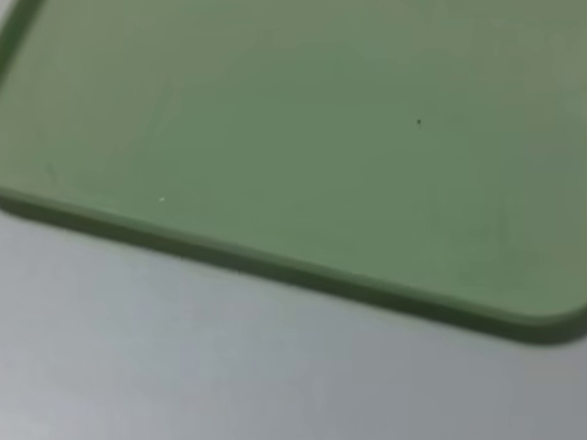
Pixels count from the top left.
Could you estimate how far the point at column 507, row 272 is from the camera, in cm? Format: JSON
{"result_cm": 41.2}

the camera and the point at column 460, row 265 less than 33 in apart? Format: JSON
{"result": true}

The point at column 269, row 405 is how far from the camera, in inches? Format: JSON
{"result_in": 15.1}

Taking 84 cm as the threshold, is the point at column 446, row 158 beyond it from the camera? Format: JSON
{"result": false}

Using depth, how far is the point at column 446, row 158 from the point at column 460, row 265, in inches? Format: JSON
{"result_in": 2.0}

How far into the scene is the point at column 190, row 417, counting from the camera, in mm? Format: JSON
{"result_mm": 381}

